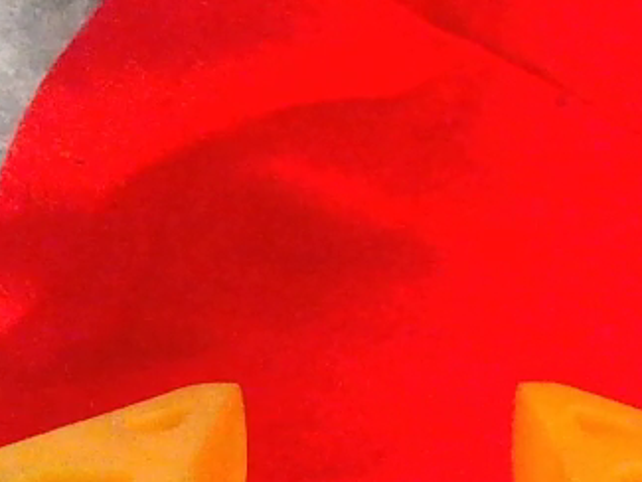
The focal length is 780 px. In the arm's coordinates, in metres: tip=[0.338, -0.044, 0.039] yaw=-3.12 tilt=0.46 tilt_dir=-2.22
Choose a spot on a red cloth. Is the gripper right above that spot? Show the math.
Red cloth: at (536, 40)
Where the gripper would land: (338, 366)
Error right in the picture ~ 0.031 m
Error up in the picture ~ 0.047 m
Picture right, in the arm's axes = (cos(yaw), sin(yaw)) = (cos(-3.12), sin(-3.12)) = (-1.000, -0.022)
Picture up, in the arm's axes = (-sin(yaw), cos(yaw)) = (0.022, -1.000)
Move = error right * picture right + error up * picture up = 0.031 * (-1.000, -0.022) + 0.047 * (0.022, -1.000) = (-0.030, -0.048) m
Goal = tip + move = (0.338, -0.044) + (-0.030, -0.048) = (0.308, -0.092) m
Length of the move = sqrt((-0.030)**2 + (-0.048)**2) = 0.057 m
Lined up (within 0.02 m)? 0.057 >= 0.02, so no
